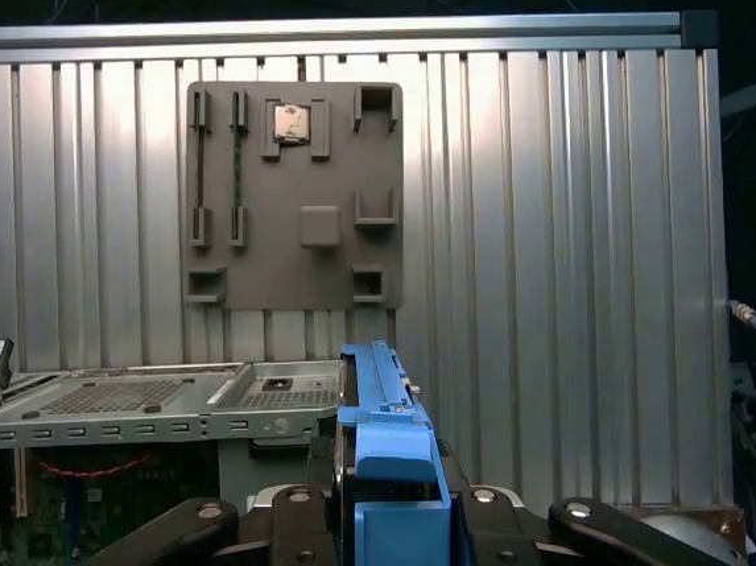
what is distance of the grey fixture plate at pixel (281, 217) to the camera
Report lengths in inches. 19.6
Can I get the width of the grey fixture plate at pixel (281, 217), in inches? 7.9
